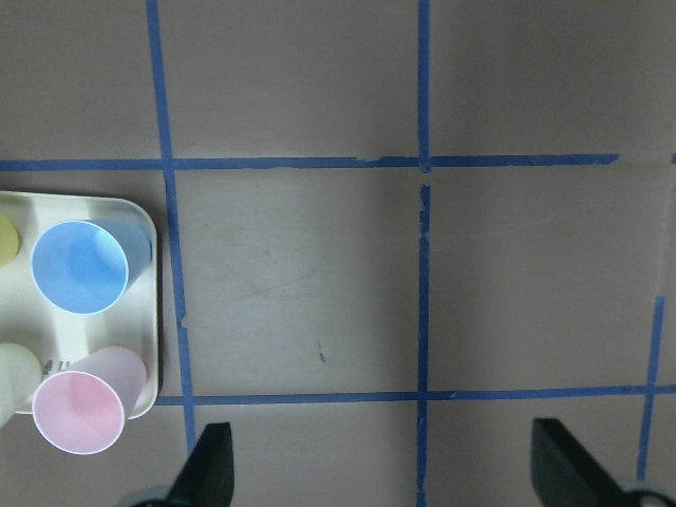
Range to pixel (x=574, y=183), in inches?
18.4 in.
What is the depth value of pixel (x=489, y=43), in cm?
44.1 cm.
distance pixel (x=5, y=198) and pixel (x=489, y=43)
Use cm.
46.5 cm.
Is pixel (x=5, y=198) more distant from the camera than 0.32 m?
Yep.
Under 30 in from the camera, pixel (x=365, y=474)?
Yep.
